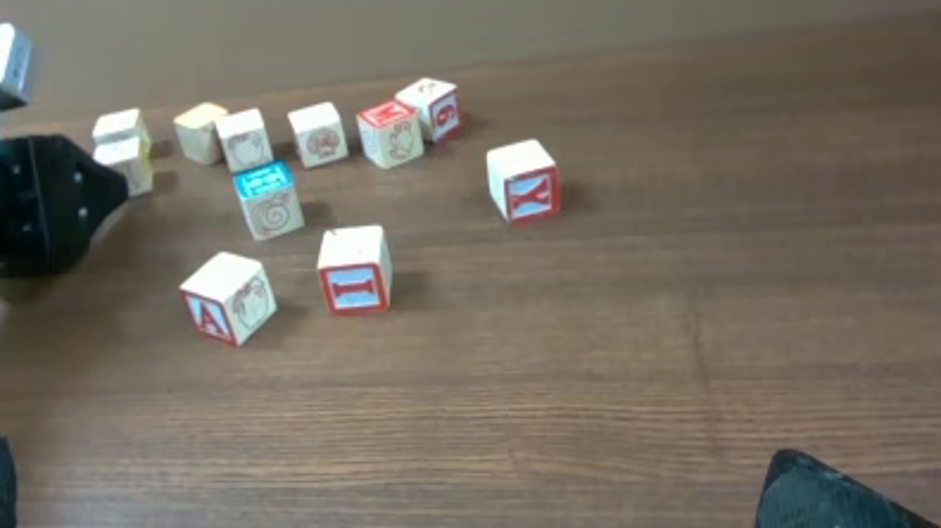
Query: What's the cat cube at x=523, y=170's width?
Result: 1.4 inches
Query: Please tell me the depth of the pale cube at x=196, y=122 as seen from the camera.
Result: 20.7 inches
